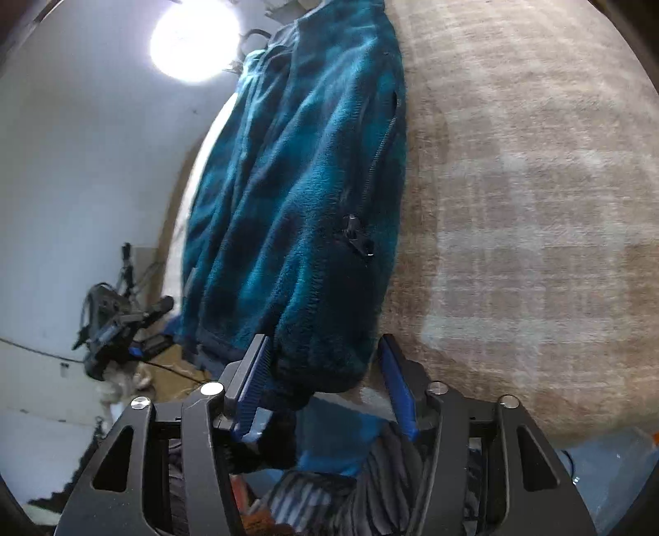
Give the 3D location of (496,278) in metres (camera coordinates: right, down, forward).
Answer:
(0.085, 0.002, 0.104)

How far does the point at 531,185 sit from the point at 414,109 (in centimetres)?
10.5

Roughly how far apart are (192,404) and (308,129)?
6.41 inches

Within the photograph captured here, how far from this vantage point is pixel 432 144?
13.9cm

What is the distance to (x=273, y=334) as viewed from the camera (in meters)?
0.12

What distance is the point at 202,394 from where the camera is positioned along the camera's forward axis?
7.1 centimetres

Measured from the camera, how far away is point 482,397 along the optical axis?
0.10 meters

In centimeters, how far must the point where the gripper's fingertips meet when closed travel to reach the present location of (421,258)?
7.0

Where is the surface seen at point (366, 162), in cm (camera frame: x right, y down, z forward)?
(2.1, -5.6, 11.4)

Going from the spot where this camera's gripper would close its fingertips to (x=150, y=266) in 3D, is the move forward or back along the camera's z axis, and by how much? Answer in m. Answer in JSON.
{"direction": "forward", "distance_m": 2.019}

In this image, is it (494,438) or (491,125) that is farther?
(491,125)

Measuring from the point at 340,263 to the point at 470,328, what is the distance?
0.07 meters

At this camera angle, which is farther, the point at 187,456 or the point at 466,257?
the point at 466,257

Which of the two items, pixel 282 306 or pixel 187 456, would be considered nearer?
pixel 187 456

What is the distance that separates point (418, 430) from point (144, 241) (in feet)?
9.16

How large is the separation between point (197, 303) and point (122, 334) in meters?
0.12

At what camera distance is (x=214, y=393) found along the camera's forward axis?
72 mm

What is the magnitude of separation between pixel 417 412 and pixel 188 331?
18.7cm

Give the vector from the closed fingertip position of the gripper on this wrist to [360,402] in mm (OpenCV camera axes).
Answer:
(20, 39, 6)

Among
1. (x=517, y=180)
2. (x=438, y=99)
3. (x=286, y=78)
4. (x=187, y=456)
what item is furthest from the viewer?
(x=286, y=78)

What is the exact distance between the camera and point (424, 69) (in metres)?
0.15

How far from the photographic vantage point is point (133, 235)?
198.3 cm

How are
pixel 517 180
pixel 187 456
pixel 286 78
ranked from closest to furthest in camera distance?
pixel 187 456 → pixel 517 180 → pixel 286 78

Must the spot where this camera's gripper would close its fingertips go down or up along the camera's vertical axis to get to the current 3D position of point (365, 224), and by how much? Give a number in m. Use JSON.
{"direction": "up", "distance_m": 0.060}

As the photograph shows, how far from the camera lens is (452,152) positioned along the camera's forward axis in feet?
0.42

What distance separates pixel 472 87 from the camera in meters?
0.12

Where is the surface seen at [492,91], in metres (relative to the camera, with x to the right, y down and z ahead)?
(0.117, -0.128, 0.110)
